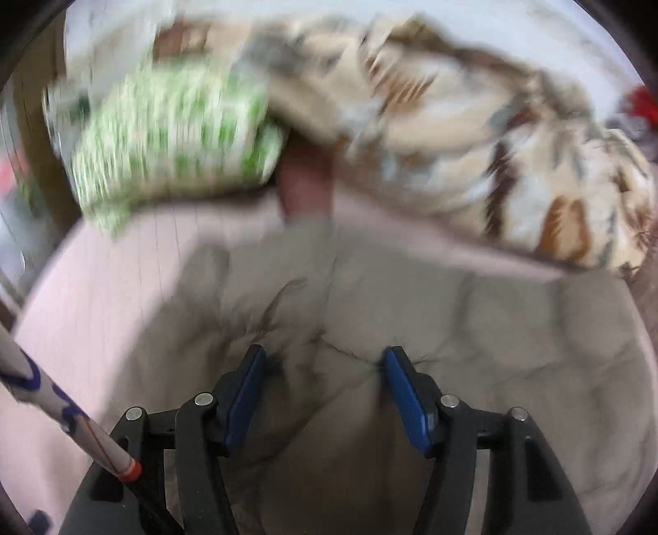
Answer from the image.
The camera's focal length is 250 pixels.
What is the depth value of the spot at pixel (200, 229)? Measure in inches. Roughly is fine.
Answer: I'd say 13 inches.
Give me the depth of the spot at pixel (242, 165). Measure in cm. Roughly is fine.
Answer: About 25 centimeters.
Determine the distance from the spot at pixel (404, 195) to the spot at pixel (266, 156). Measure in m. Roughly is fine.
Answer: About 0.18 meters apart.
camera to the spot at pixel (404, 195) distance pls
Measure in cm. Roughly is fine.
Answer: About 29 centimeters.
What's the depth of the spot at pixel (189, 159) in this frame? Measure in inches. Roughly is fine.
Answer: The depth is 10 inches.
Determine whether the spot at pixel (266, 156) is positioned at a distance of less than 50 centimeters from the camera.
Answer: yes
